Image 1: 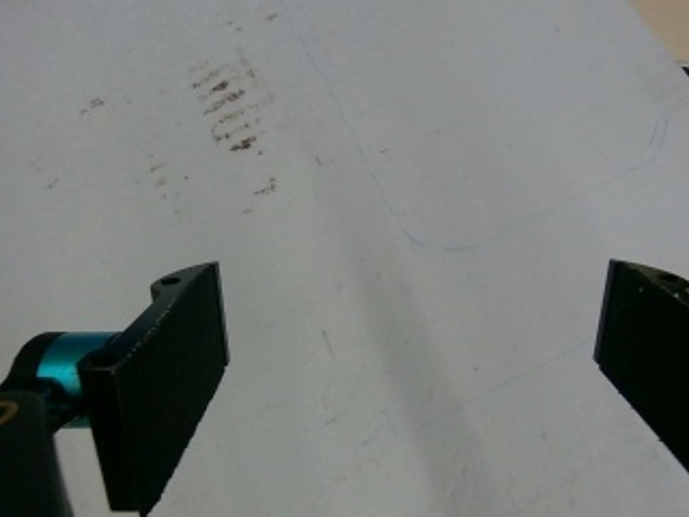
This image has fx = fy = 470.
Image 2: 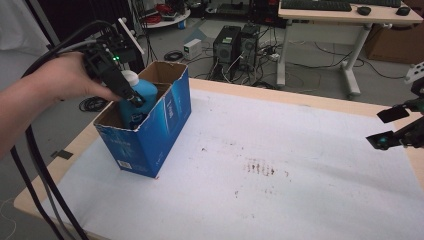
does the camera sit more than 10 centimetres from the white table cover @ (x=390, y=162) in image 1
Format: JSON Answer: {"estimate": true}
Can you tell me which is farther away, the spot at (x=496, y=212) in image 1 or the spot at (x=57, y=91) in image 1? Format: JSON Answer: {"estimate": "spot at (x=57, y=91) in image 1"}
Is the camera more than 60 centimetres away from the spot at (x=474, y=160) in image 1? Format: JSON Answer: {"estimate": false}
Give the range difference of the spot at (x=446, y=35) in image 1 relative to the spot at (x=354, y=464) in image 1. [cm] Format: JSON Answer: {"estimate_cm": 6.4}
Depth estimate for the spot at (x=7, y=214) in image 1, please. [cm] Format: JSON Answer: {"estimate_cm": 28.5}
